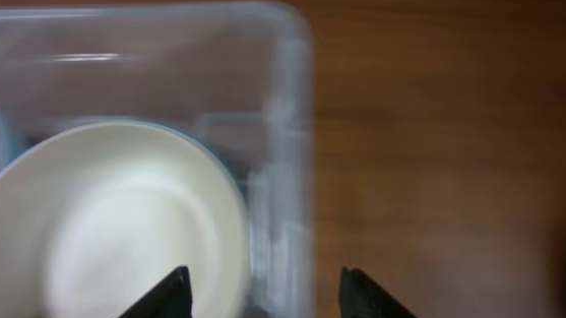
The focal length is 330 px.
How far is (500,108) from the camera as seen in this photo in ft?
1.09

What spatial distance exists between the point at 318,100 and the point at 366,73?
5.9cm

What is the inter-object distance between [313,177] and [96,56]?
204 mm

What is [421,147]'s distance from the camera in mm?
321

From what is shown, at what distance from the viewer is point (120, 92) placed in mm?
278

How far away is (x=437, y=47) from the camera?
35.3 cm

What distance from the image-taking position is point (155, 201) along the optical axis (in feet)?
0.93

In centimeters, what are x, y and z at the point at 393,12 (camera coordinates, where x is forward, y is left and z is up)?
(36.6, -12.2, 16.2)

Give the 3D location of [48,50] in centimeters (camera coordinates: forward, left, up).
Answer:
(22.7, 16.6, 7.7)

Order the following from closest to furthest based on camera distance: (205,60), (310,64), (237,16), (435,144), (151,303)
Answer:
(151,303), (237,16), (205,60), (435,144), (310,64)

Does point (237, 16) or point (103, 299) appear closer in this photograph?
point (237, 16)

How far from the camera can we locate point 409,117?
0.33 m

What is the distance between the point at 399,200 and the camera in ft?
1.00

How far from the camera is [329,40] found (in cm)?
35.7

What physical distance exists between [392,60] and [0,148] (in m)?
0.36

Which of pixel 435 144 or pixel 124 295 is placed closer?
pixel 124 295

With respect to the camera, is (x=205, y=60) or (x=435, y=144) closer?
(x=205, y=60)

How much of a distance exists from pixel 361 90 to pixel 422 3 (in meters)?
0.13

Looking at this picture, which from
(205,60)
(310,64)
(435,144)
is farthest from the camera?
(310,64)

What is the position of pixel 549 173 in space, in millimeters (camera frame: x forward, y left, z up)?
(313, -250, -13)

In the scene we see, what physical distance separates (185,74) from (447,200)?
25.6 centimetres

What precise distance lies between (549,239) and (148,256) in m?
0.35

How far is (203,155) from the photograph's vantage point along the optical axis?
259mm
